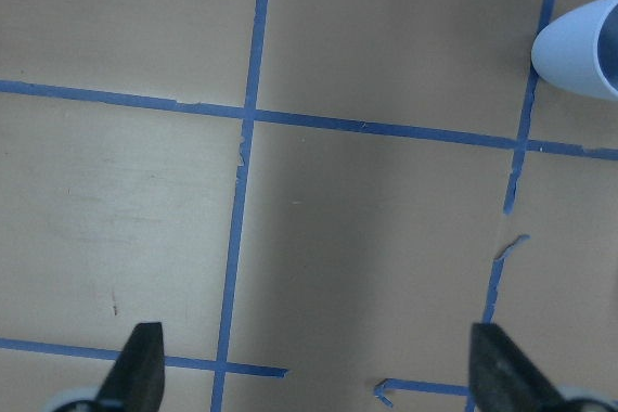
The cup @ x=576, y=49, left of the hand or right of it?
right

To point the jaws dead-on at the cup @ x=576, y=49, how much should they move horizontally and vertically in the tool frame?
20 cm right / 11 cm up

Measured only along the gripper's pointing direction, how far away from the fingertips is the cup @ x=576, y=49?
20 cm

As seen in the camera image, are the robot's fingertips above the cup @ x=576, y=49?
no

